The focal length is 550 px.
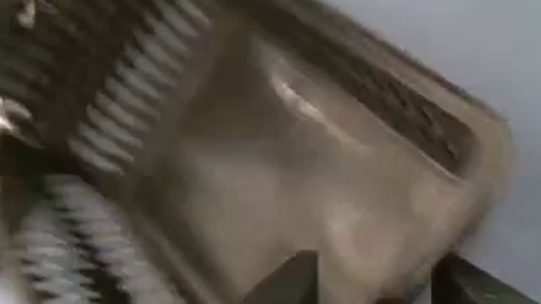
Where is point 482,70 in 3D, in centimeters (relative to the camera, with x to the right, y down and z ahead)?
(5.5, -2.1, 13.9)

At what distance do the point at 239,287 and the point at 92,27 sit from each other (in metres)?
0.105

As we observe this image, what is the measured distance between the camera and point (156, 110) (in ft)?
0.668

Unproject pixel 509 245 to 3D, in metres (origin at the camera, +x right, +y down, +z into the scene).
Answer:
(0.056, 0.022, 0.122)

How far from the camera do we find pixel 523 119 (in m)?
0.128

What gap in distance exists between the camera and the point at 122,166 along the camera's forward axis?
0.206 m

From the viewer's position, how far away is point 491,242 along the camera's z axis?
125 mm

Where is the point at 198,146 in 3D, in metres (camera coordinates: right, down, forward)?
(-0.024, -0.002, 0.192)

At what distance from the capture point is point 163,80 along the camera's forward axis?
0.203 m

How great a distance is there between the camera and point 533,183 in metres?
0.122

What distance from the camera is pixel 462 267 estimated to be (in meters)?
0.094

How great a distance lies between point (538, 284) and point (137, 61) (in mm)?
151

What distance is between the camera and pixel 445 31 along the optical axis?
150mm

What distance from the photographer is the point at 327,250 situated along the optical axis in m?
0.153
